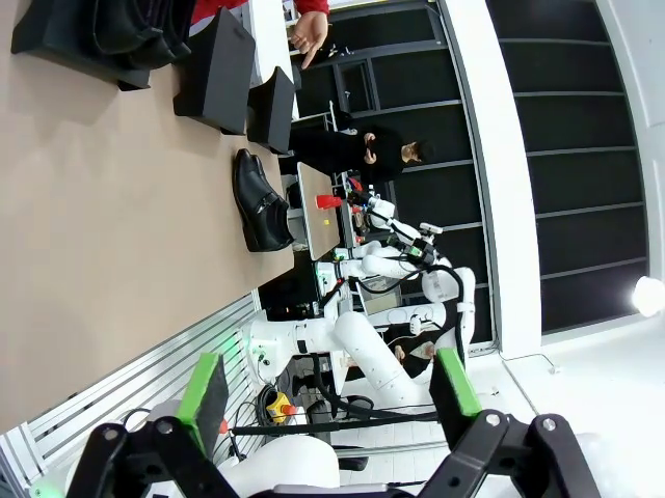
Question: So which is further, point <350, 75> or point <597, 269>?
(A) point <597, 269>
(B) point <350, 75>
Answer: B

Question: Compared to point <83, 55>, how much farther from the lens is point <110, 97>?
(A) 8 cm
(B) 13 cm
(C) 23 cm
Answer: B

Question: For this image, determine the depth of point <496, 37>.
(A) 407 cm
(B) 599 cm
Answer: A

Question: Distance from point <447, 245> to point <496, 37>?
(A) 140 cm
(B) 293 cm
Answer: B

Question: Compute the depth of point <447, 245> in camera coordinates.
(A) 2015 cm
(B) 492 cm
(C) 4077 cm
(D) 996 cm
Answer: B

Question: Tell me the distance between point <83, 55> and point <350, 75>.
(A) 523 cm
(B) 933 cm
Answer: A

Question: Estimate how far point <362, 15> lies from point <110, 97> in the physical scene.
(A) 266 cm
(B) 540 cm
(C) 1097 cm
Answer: B

